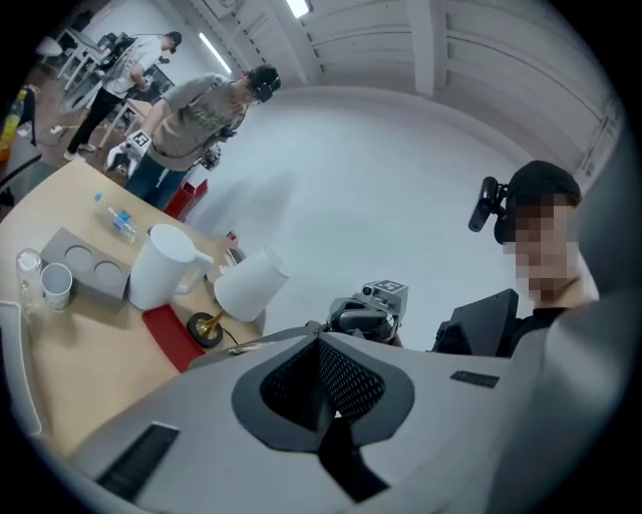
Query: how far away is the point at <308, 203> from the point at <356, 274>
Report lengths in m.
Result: ~0.515 metres
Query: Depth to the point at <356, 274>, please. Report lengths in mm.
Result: The camera is 667 millimetres from the point at <356, 274>.
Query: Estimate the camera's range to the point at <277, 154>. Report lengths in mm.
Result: About 1220 millimetres from the camera.
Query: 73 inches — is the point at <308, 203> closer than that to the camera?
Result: Yes
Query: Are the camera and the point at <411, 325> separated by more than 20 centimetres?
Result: Yes
